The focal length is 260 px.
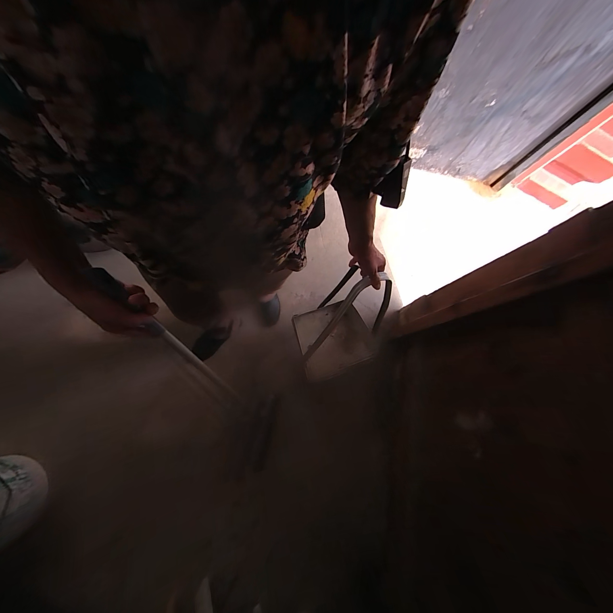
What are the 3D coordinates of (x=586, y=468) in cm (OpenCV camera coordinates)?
(53.6, 31.0, 49.9)

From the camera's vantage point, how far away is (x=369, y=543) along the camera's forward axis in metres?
0.917

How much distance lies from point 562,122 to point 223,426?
6.577 feet

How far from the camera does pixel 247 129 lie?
16.8cm

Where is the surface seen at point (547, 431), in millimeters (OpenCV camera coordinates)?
(526, 272, 568)

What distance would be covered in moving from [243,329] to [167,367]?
0.334m

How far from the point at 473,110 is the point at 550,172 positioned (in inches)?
35.48

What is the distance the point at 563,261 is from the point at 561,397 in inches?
11.58

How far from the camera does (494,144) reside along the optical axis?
135.4cm

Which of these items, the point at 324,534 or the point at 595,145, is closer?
the point at 324,534

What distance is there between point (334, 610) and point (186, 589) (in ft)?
1.557

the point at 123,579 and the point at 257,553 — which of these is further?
the point at 257,553

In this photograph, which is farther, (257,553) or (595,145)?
(595,145)

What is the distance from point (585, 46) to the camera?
36.47 inches

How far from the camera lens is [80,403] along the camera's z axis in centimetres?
83.7

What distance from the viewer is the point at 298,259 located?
452mm

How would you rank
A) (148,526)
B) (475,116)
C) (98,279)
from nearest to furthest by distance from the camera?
1. (98,279)
2. (148,526)
3. (475,116)

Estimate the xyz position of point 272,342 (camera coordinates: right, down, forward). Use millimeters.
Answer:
(-156, 165, 1189)

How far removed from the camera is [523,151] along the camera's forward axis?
1.384 meters

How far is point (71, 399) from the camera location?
0.827 meters

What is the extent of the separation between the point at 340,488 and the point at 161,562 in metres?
0.634

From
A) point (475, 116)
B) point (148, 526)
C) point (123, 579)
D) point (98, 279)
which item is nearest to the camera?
point (98, 279)

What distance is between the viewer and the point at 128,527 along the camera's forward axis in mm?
812
